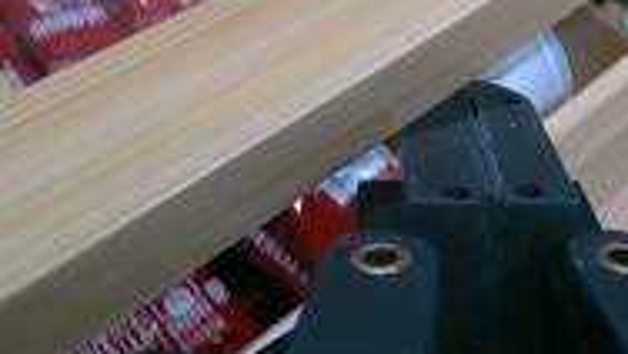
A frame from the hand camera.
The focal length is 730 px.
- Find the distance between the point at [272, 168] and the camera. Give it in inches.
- Depth: 3.1 inches.
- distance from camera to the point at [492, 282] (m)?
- Close to 0.079 meters.
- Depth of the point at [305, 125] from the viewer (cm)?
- About 7.7 centimeters from the camera.
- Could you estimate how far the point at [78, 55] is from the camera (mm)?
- I'd estimate 146 millimeters.
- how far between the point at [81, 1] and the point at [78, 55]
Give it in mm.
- It comes to 20 millimeters.
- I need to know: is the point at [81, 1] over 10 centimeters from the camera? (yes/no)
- Yes
